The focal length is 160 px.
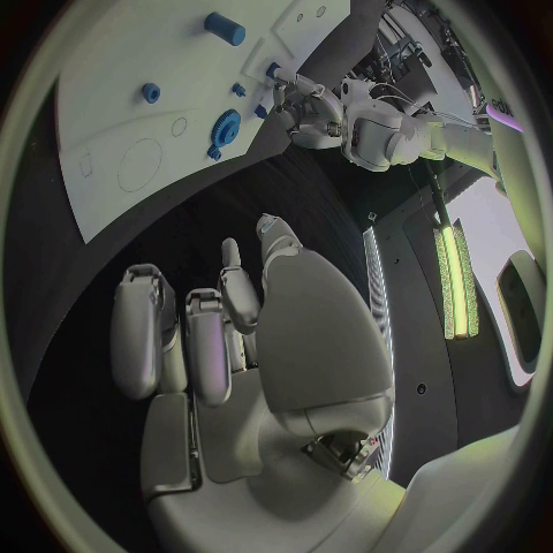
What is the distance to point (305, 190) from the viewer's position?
157.5cm

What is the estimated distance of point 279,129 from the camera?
45.5 centimetres

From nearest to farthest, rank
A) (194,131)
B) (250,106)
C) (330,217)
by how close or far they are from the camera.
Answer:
(194,131), (250,106), (330,217)

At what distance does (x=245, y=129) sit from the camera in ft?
0.935

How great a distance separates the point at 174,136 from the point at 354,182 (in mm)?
2635

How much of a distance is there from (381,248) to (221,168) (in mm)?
2401

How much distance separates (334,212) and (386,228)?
104.1 cm

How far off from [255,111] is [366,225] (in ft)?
8.712

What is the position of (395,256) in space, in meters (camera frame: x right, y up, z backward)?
(1.678, 0.218, -1.724)

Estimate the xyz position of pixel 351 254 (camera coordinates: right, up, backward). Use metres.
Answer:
(1.002, 0.225, -1.807)

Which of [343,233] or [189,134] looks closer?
[189,134]

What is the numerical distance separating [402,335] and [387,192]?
193.2 cm

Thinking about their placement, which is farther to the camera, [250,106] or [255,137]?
[255,137]

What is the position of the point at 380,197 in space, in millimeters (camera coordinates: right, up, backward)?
(1807, 1054, -2104)

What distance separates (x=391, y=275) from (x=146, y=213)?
224.5 cm

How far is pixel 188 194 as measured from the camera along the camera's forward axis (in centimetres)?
30.2

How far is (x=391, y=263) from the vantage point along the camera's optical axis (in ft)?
5.684

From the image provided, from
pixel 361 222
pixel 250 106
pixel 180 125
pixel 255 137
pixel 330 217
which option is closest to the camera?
pixel 180 125

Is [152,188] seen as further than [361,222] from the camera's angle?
No

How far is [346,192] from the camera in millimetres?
2180

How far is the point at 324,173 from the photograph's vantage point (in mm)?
2145

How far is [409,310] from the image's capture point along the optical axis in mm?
1251

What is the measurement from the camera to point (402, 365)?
3.439 ft
